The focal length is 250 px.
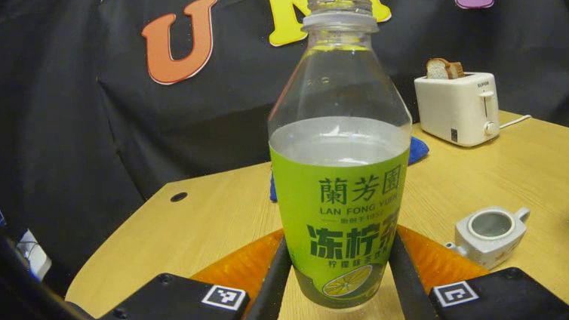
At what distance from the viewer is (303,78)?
0.282 ft

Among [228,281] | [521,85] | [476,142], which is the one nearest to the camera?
[228,281]

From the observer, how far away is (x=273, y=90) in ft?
2.035

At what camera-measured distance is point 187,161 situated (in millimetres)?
742

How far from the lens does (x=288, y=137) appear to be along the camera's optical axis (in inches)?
3.42

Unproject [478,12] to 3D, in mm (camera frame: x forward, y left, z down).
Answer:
(409, -560, -499)

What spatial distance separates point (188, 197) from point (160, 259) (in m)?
0.264

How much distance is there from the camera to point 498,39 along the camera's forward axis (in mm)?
417

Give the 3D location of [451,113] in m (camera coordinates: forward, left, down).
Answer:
(0.384, -0.327, -0.099)

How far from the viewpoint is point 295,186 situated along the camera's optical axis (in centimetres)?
9.0

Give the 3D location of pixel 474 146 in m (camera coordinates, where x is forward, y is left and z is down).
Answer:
(0.379, -0.381, -0.020)

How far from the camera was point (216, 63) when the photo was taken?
61.5cm

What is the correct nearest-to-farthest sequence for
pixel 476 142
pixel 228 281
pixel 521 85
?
pixel 228 281, pixel 476 142, pixel 521 85

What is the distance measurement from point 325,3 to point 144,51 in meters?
0.818

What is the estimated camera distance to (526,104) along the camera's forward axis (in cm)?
43.9

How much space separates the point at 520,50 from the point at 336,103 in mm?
813

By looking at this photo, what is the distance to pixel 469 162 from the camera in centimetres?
34.0

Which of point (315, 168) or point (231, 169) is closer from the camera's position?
point (315, 168)

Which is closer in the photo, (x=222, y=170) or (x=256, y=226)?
(x=256, y=226)

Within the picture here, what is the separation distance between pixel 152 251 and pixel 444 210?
1.600 ft

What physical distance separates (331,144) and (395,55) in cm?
59.5

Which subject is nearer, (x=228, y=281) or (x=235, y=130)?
(x=228, y=281)

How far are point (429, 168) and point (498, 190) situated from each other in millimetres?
144
